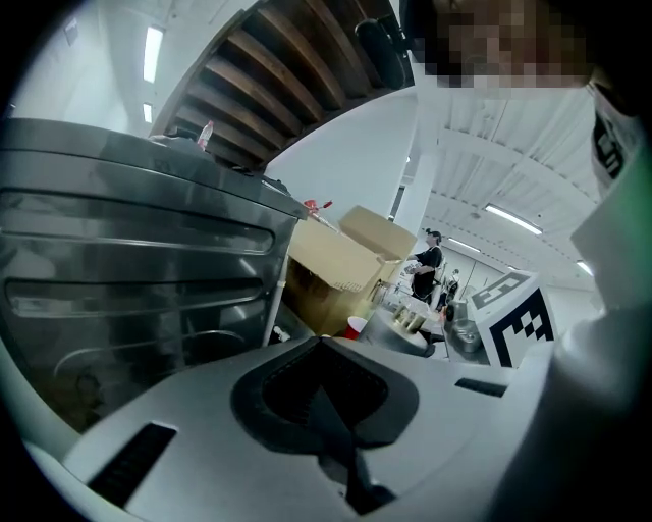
How do the spot at pixel [384, 181] and the spot at pixel [332, 146] compare, which is closer to the camera?
The spot at pixel [384, 181]

Out of the spot at pixel [227, 252] and the spot at pixel [394, 240], which one is the farther away?
The spot at pixel [394, 240]

The spot at pixel [253, 147] is how far from the camera in inches?
60.0 inches

So how far away from us is the spot at pixel [210, 276] in this picture in inches?
7.8 inches

